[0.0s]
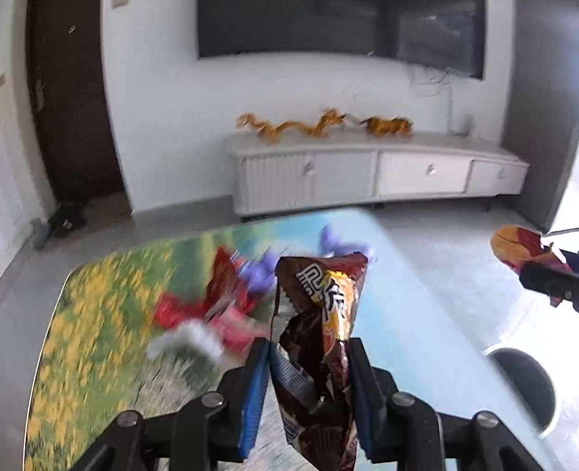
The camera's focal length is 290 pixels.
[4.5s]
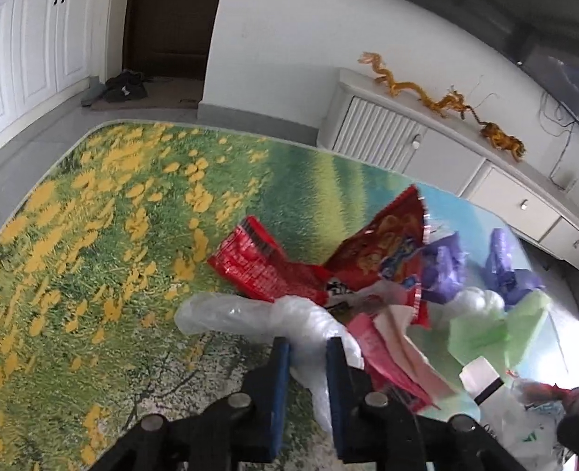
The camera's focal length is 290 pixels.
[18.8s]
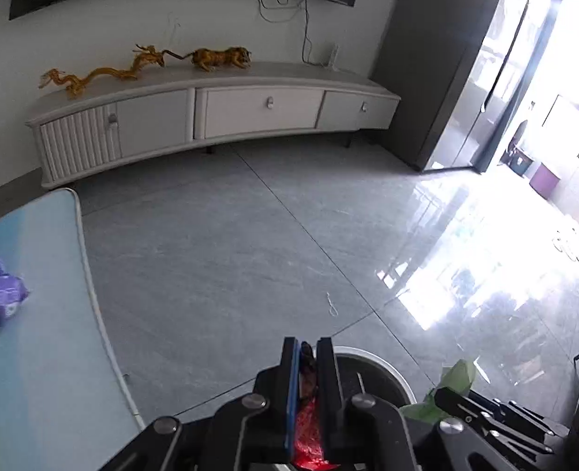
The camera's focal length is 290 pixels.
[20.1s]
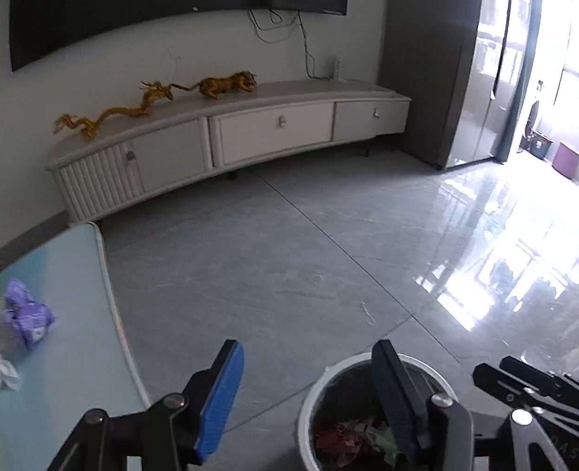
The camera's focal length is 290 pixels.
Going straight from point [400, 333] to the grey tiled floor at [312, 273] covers 32.8 cm.
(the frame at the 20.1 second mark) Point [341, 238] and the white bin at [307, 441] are 78.9 cm apart.
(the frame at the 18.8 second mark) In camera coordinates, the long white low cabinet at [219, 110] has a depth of 104.0 cm.
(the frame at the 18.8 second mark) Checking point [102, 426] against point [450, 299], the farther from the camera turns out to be point [450, 299].
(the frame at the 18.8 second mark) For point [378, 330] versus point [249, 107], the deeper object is point [249, 107].
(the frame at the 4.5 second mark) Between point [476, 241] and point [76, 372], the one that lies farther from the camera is point [476, 241].
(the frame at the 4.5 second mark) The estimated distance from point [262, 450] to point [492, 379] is 12.7 cm.
